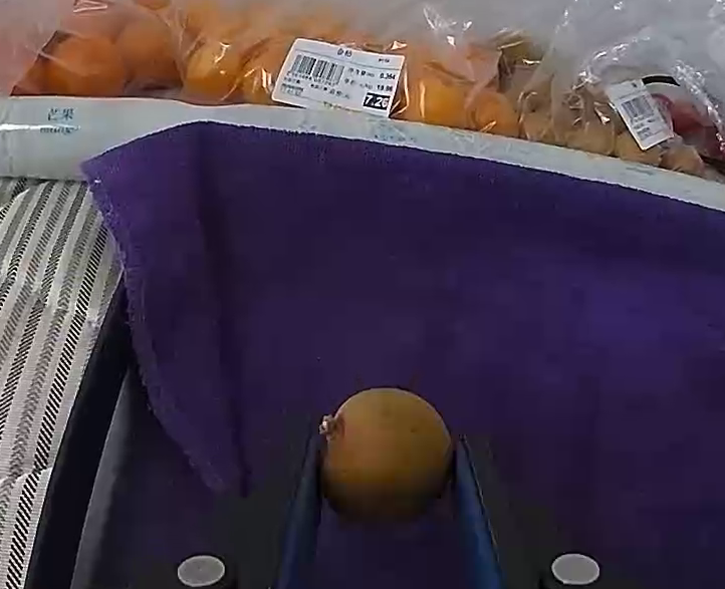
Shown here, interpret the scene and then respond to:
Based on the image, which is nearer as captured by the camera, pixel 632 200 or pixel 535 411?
pixel 535 411

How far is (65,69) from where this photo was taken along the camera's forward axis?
245mm

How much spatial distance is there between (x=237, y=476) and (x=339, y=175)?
0.112m

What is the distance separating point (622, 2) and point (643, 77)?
46 millimetres

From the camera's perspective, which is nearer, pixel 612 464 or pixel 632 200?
pixel 612 464

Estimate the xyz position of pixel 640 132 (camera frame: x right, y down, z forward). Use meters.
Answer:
(0.139, -0.082, 0.281)

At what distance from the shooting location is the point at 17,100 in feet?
0.709

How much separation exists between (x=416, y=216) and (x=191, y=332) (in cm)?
9.3

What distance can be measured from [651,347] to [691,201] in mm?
73

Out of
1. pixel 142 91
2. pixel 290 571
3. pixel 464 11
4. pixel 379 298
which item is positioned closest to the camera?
pixel 290 571

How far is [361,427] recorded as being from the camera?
0.117 meters

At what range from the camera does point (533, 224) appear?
0.227 meters

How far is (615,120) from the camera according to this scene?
0.920ft

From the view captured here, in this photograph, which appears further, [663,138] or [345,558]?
[663,138]

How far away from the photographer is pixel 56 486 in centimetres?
11.4

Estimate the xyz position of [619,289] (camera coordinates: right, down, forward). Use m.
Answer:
(0.101, -0.002, 0.229)

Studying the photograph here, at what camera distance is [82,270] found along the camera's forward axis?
0.205m

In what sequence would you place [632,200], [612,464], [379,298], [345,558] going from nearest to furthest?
[345,558] < [612,464] < [379,298] < [632,200]

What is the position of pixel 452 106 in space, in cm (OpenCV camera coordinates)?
(4.0, -8.5, 27.0)

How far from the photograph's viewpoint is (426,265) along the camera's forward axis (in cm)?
21.8

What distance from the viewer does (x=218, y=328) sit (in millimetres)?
178

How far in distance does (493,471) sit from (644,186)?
0.180 meters
